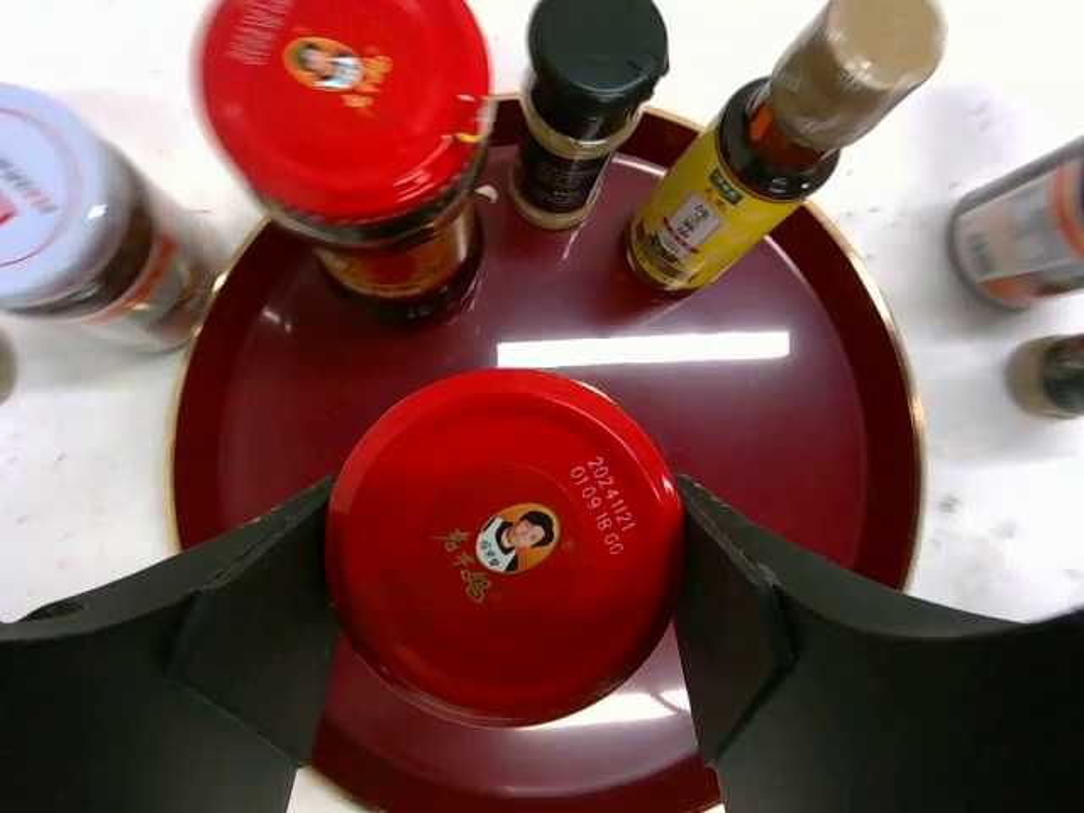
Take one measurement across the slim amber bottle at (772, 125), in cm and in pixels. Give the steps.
Actual span: about 3.5 cm
Edge pixels: (738, 91), (825, 178)
Apparent span = sqrt((825 - 738)^2 + (178 - 91)^2) = 123 px
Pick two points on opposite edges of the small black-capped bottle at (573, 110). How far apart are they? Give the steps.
Actual span: about 3.6 cm
Edge pixels: (523, 105), (637, 118)
Apparent span = sqrt((637 - 523)^2 + (118 - 105)^2) = 115 px
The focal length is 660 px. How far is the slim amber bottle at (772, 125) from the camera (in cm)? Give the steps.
Distance from the camera = focal length * actual span / apparent span = 660 * 3.5 / 123 = 18.8 cm
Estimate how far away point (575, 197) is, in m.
0.26
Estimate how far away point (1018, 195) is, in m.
0.27
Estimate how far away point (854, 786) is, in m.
0.07
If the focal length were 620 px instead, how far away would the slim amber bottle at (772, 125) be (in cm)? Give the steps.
Distance from the camera = focal length * actual span / apparent span = 620 * 3.5 / 123 = 17.6 cm
